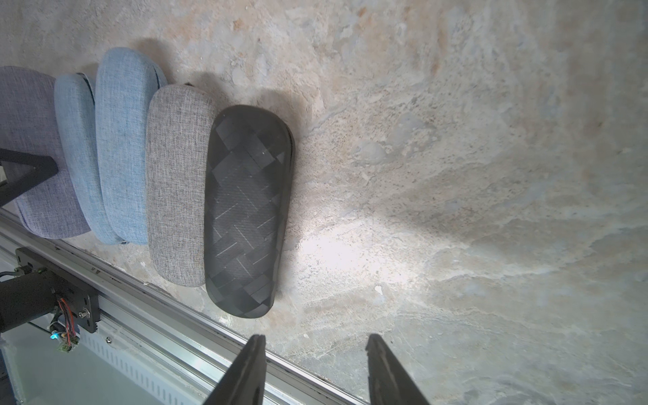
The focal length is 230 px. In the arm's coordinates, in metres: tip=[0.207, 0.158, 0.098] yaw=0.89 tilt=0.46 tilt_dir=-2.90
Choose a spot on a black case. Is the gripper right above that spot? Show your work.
Black case: at (250, 154)
Spot straight below the gripper: (358, 261)
Gap right in the image: about -0.068 m
Gap up in the image: about 0.075 m
Image right, in the arm's axes = (cos(yaw), sin(yaw)) = (cos(0.89), sin(0.89)) = (0.629, 0.777)
Image up, in the arm's axes = (-sin(yaw), cos(yaw)) = (-0.777, 0.629)
Move = gap right * image right + gap up * image up = -0.068 * (0.629, 0.777) + 0.075 * (-0.777, 0.629) = (-0.101, -0.006) m
Target = tip + move = (0.207, 0.158) + (-0.101, -0.006) = (0.106, 0.152) m
Length of the move = sqrt((-0.101)^2 + (-0.006)^2) = 0.101 m
Lined up (within 0.02 m)? 0.101 >= 0.02, so no
